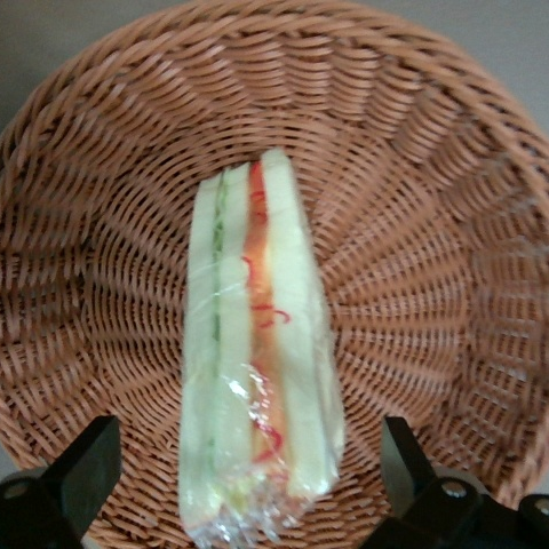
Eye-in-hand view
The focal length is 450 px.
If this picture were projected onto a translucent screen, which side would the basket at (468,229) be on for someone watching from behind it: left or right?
left
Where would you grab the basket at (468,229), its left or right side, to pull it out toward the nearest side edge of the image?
right
